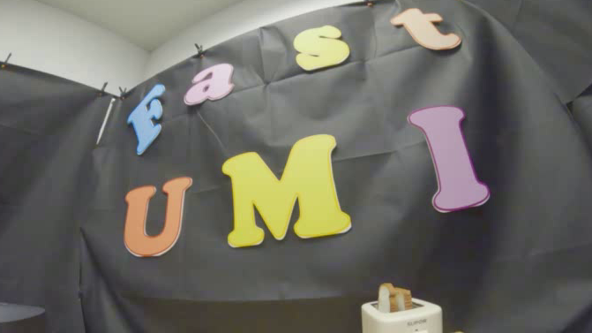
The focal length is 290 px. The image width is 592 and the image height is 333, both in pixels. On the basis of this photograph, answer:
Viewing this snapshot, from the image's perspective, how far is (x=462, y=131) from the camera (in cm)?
67.6

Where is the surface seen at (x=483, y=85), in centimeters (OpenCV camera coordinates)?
(53.2, -30.6, 68.1)

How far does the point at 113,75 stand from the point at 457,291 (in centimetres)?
215.8

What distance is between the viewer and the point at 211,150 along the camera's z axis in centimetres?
93.7

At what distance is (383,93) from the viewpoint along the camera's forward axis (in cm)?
79.0

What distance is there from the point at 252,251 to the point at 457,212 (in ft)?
1.795

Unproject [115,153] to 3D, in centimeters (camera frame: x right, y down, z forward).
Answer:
(-81.8, -12.1, 116.5)

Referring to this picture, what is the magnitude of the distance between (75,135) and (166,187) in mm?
668

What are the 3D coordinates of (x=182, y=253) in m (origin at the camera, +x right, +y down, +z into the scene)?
(-0.356, 0.297, 0.818)

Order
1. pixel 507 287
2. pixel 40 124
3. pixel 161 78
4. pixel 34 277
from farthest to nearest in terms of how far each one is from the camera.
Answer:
pixel 161 78
pixel 40 124
pixel 34 277
pixel 507 287

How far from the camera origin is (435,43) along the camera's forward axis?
30.41 inches

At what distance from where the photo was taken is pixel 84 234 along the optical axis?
97.3 cm

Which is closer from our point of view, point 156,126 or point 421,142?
point 421,142

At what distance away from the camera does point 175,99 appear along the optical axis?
113.3cm

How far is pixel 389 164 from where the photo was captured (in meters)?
0.713

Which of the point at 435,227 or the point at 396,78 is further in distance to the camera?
the point at 396,78

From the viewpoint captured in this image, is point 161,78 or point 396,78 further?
point 161,78

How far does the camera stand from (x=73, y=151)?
41.96 inches

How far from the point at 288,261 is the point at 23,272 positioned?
1.015m

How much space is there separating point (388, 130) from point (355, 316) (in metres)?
0.545

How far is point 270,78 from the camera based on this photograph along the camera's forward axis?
0.966 metres

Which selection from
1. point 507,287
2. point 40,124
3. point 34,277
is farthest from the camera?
point 40,124

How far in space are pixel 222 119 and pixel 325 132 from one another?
1.215ft
